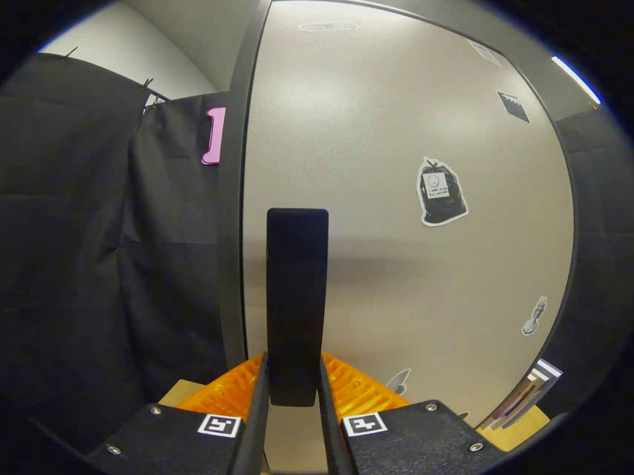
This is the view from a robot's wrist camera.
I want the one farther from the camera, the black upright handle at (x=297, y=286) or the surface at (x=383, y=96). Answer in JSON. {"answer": "surface at (x=383, y=96)"}
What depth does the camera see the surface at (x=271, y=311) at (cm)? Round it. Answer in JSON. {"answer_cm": 11}
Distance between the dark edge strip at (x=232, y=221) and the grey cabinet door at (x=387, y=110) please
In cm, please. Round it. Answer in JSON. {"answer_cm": 14}
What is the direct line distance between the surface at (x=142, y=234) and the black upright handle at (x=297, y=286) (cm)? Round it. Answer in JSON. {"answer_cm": 103}
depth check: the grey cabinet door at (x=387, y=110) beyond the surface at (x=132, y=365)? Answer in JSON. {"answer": false}
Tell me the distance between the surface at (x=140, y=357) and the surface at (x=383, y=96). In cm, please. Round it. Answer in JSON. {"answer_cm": 132}
